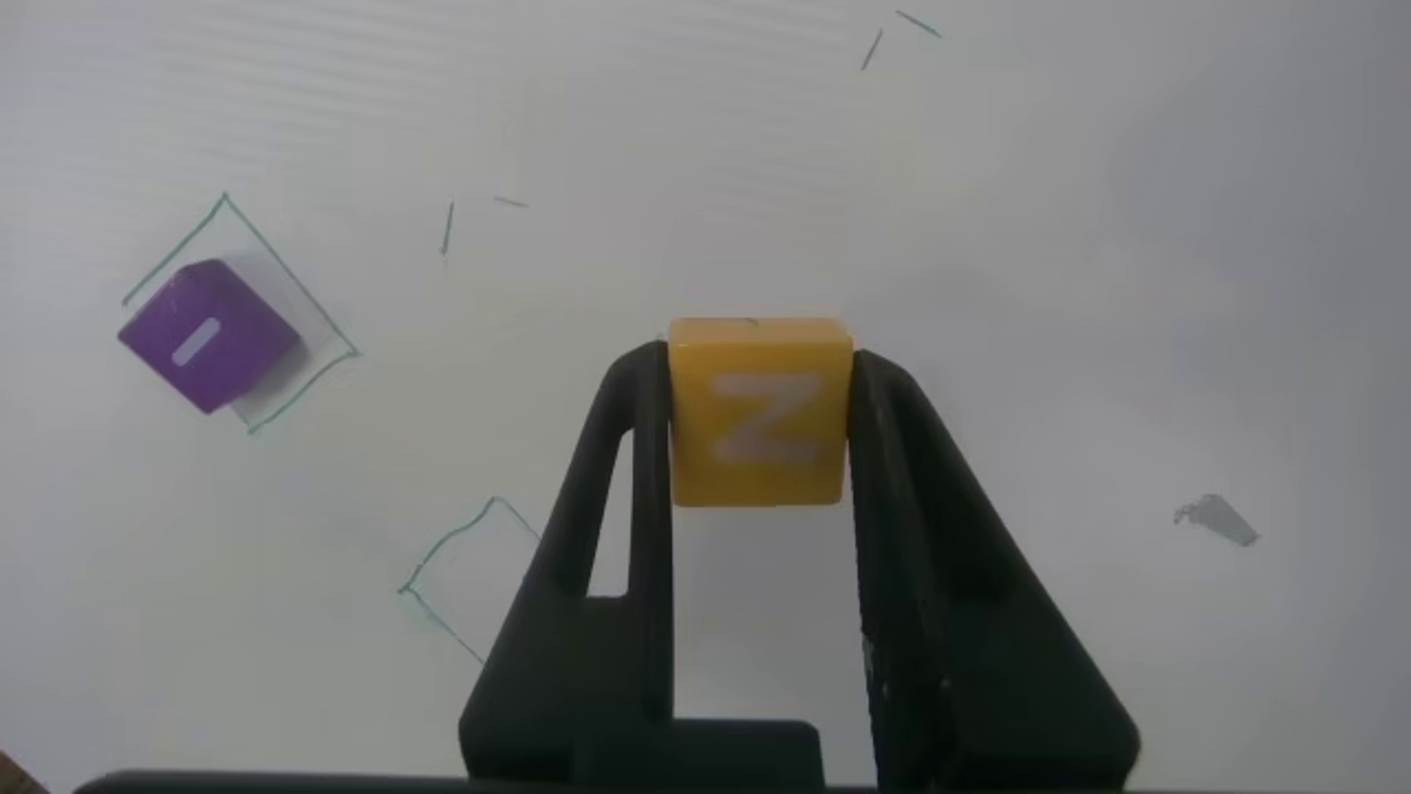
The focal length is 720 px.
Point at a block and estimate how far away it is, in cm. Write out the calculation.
Position in the image: (208, 334)
Opposite edges: (168, 378), (253, 288)
Size in pixels = √((253 - 168)² + (378 - 288)²) = 124 px
Physical size ≈ 3.2 cm
Depth = focal length × physical size / size in pixels = 720 × 3.2 / 124 = 18.6 cm
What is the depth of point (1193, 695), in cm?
25.0
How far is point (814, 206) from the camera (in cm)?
19.1
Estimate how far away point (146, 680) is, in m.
0.24
